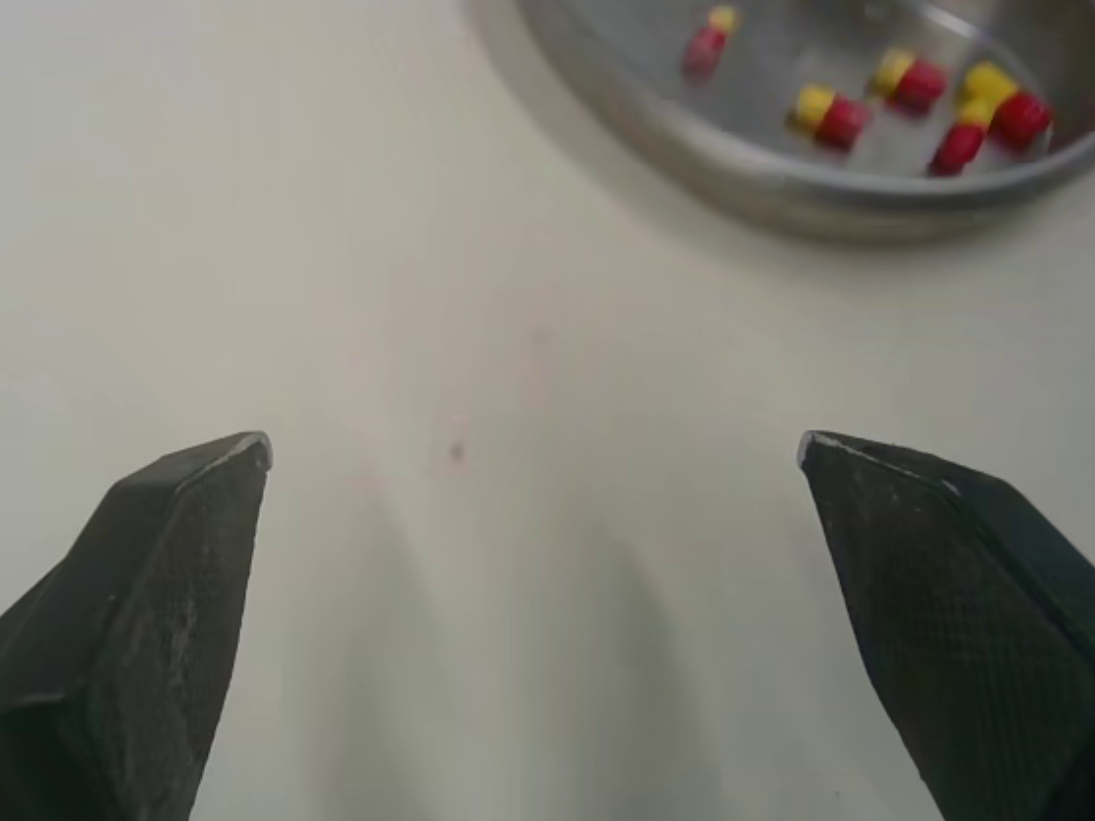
[INFO] the red-yellow capsule seen at (834,118) grasp width (inches): 0.4
[INFO] the red-yellow capsule seen at (834,118) real-world length (inches): 0.6
